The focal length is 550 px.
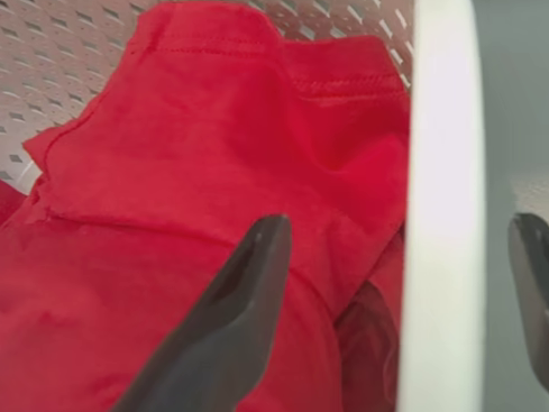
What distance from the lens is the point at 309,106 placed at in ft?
0.62

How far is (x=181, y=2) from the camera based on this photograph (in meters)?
0.21

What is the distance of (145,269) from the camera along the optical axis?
0.545 ft

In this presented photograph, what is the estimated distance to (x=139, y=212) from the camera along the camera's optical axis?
17.3 cm

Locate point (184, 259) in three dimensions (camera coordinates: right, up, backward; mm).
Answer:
(-24, -15, -165)

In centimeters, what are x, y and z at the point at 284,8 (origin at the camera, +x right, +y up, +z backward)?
(0.4, 6.9, -20.1)

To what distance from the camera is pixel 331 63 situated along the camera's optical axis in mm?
187

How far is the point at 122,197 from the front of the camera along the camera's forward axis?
17.8 cm

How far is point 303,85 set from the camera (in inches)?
7.51

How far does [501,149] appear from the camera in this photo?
0.746 feet

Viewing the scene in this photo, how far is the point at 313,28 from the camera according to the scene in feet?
0.67
